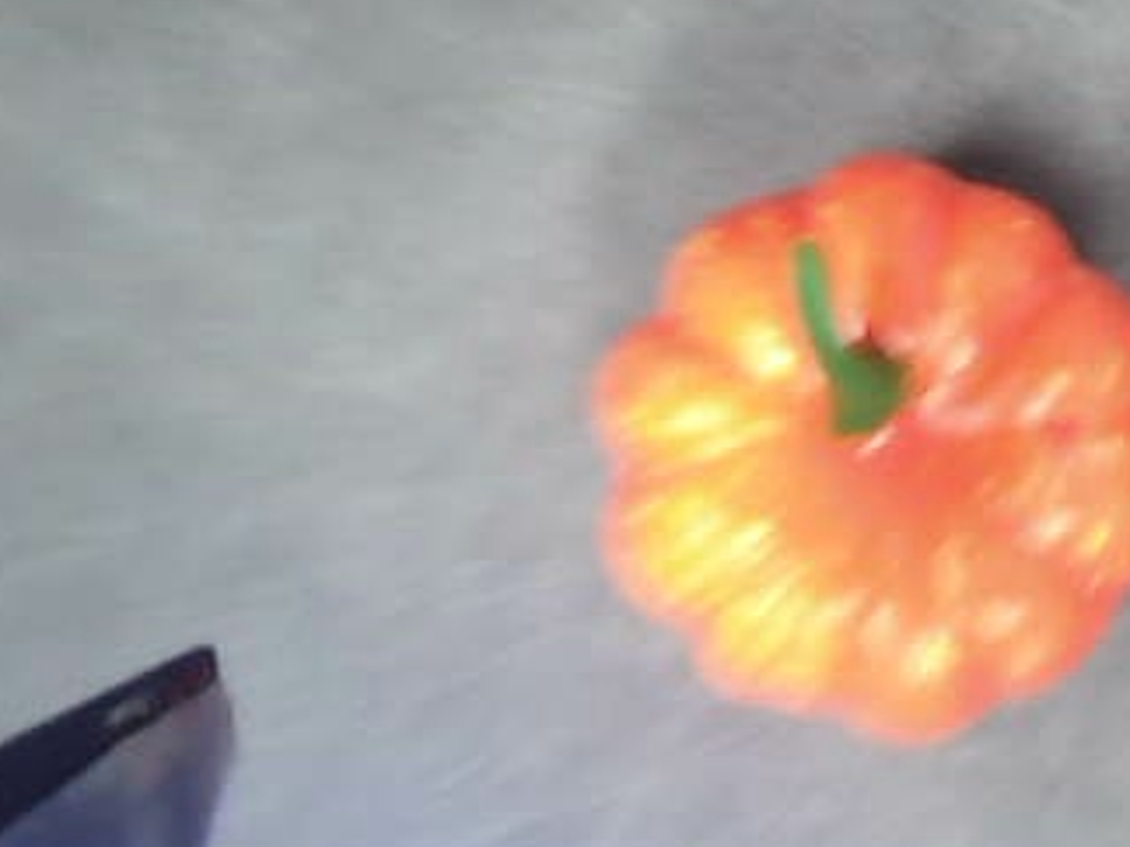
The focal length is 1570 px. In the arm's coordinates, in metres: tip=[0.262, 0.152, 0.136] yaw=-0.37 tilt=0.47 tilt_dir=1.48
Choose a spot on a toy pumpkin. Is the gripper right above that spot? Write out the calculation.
Toy pumpkin: at (883, 446)
Going straight down, the gripper lands at: (863, 626)
Error right in the image ≈ 0.002 m
Error up in the image ≈ 0.024 m
Image right, in the arm's axes = (cos(yaw), sin(yaw)) = (cos(-0.37), sin(-0.37)) = (0.932, -0.362)
Image up, in the arm's axes = (-sin(yaw), cos(yaw)) = (0.362, 0.932)
Move = error right · image right + error up · image up = 0.002 · (0.932, -0.362) + 0.024 · (0.362, 0.932) = (0.011, 0.022) m
Target = tip + move = (0.262, 0.152) + (0.011, 0.022) = (0.273, 0.174) m
Distance to move = √(0.011² + 0.022²) = 0.025 m
Lined up (within 0.02 m)? 0.025 ≥ 0.02, so no
